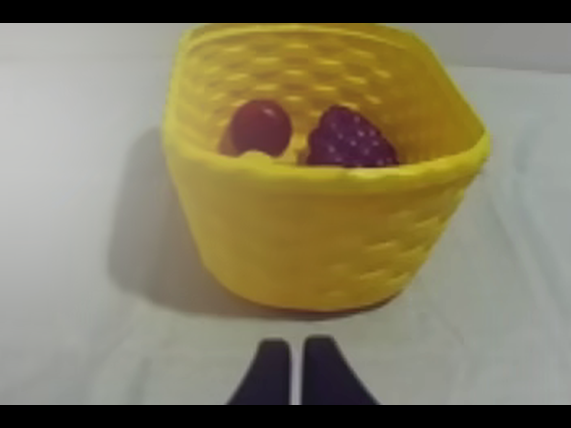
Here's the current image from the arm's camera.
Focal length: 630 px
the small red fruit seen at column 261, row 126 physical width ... 1.9 inches.
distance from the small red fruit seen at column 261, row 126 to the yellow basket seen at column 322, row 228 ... 6.9 inches.
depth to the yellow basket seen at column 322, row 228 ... 12.7 inches.
